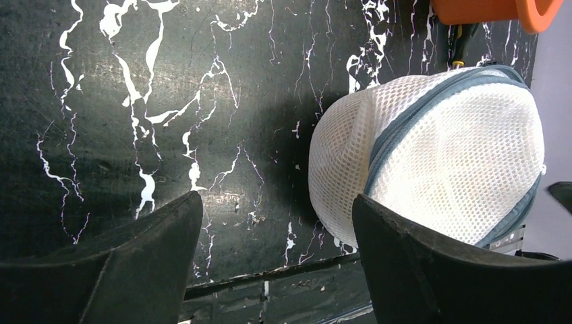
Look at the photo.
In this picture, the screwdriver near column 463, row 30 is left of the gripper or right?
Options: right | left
right
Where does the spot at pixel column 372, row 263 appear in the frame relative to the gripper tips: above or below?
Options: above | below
below
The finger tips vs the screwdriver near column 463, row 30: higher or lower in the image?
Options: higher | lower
lower
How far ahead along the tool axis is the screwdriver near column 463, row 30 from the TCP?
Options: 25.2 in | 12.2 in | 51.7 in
12.2 in
